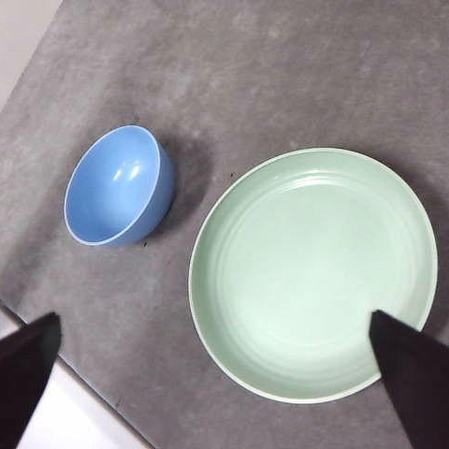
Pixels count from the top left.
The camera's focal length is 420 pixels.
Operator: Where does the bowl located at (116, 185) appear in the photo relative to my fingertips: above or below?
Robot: above
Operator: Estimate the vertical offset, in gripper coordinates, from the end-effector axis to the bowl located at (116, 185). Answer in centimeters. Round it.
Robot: down: 7
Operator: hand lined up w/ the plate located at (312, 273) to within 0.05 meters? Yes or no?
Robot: no
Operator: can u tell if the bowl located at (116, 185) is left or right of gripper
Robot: left
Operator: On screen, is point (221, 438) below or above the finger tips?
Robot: below
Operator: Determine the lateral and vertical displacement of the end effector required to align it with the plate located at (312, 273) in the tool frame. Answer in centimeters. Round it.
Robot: right: 8 / down: 9
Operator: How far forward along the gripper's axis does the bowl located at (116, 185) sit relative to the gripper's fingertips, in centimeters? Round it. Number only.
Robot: 38
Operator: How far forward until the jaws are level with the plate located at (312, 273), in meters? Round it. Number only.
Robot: 0.20
